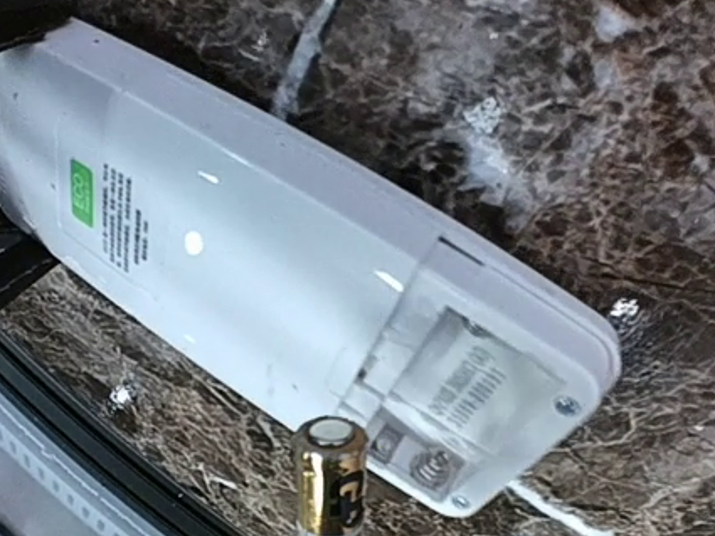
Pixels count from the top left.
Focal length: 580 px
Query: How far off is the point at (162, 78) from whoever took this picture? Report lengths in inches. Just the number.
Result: 3.6
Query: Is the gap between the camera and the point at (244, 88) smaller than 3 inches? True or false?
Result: false
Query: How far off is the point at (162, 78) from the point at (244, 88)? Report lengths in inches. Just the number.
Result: 0.6
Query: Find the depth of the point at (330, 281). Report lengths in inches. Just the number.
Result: 3.5
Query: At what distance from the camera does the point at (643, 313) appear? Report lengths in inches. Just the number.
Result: 3.6
